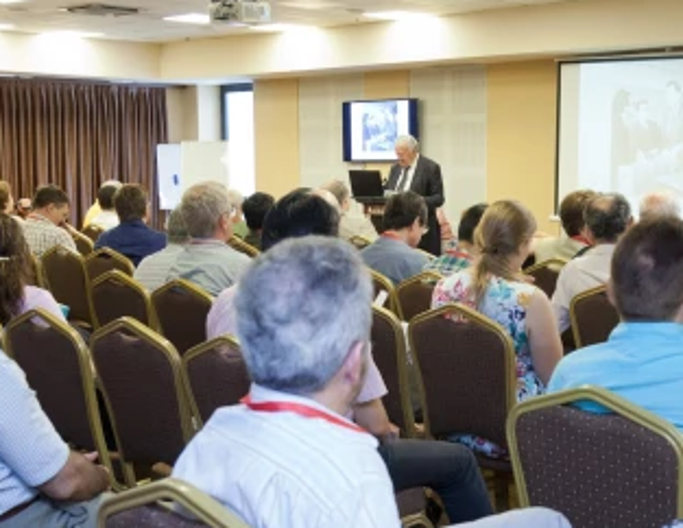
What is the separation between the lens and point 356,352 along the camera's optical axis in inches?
79.6

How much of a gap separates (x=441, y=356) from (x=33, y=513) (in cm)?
165

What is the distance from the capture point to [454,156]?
47.9ft

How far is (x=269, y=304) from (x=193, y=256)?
11.8 ft

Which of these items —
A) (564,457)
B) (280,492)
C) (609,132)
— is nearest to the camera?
(280,492)

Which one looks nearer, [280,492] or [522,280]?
[280,492]

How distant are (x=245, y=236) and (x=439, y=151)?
6470 mm

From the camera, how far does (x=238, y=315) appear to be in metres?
2.01

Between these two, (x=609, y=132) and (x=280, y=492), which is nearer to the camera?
(x=280, y=492)

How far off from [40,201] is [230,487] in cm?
726

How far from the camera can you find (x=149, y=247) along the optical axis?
752 centimetres

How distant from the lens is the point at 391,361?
13.5ft

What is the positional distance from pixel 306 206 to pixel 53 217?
4.94 m

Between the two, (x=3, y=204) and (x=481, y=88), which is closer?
(x=3, y=204)

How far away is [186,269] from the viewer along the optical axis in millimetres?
5506

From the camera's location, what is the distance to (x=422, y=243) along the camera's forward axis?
10.8 metres

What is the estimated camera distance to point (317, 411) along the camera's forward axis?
188 cm

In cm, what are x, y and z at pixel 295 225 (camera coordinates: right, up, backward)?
(-16, 13, -423)

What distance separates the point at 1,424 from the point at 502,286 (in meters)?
2.06

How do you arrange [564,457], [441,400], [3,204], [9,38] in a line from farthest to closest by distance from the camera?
[9,38]
[3,204]
[441,400]
[564,457]

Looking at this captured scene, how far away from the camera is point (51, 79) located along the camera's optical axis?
1770 cm

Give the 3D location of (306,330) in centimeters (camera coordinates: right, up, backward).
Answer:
(-6, -11, -196)

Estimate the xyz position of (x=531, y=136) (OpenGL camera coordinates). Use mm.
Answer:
(2265, 1506, -13788)
